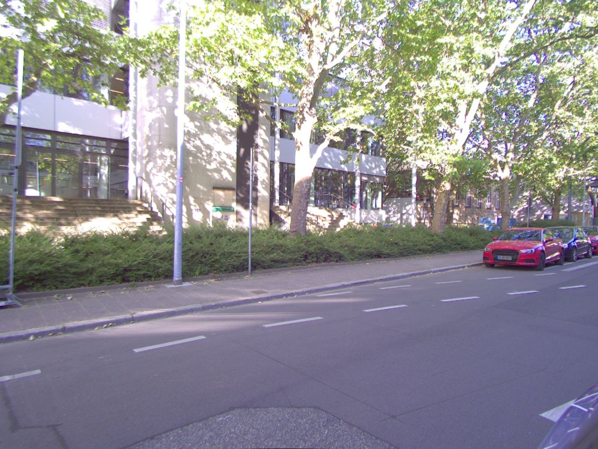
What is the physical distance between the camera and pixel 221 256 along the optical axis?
31.0 feet

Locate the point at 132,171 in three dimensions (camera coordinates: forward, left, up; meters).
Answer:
(16.23, 7.41, 2.29)

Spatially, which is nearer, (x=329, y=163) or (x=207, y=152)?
(x=207, y=152)

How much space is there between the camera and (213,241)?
32.4ft

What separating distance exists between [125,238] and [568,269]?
527 inches

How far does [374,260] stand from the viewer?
1314 cm

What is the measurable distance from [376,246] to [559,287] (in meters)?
5.69

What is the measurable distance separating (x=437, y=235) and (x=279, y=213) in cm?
849

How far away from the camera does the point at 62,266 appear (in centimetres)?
703

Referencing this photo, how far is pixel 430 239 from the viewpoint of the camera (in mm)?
16278

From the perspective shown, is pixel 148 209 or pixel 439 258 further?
pixel 148 209

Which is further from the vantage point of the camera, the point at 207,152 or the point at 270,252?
the point at 207,152

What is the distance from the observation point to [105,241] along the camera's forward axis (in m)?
8.34

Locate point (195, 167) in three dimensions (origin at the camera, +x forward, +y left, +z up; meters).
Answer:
(17.22, 4.89, 2.58)

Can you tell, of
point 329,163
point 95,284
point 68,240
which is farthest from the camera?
point 329,163

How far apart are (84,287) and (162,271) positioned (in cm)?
162

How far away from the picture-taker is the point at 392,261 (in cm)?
1324

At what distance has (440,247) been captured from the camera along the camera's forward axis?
54.1 ft

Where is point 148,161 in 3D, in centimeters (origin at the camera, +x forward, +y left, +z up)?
(1668, 691, 279)

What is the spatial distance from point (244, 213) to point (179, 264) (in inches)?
435

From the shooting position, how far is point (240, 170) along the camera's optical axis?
1893 centimetres

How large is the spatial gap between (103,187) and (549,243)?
20590 mm

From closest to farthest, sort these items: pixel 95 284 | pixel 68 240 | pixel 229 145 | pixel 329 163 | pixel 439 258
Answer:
pixel 95 284, pixel 68 240, pixel 439 258, pixel 229 145, pixel 329 163
